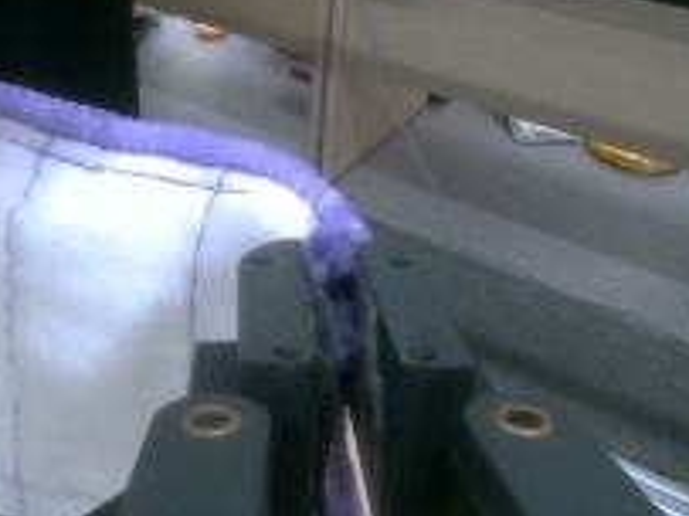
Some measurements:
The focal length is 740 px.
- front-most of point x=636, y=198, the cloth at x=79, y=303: the cloth at x=79, y=303
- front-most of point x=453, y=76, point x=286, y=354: point x=286, y=354
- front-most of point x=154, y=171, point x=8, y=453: point x=154, y=171
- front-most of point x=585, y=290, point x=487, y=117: point x=585, y=290
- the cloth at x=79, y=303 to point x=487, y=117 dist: 2214 mm
